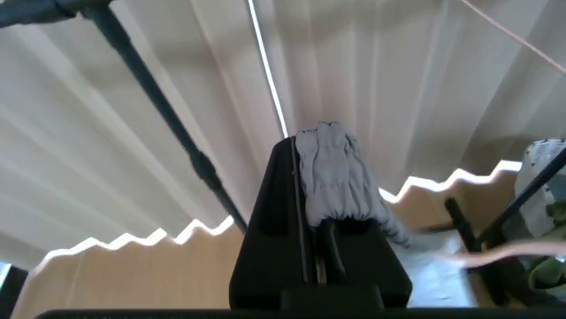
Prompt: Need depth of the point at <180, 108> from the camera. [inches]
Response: Looks like 27.4 inches.

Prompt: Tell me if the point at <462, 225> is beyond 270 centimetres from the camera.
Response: nope

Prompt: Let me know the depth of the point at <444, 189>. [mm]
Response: 1205 millimetres, roughly.

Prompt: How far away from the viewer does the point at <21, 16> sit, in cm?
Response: It's roughly 26.4 centimetres from the lens.

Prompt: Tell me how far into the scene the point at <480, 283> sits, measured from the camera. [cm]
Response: That's 100.7 centimetres.

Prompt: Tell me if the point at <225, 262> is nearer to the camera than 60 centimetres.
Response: nope

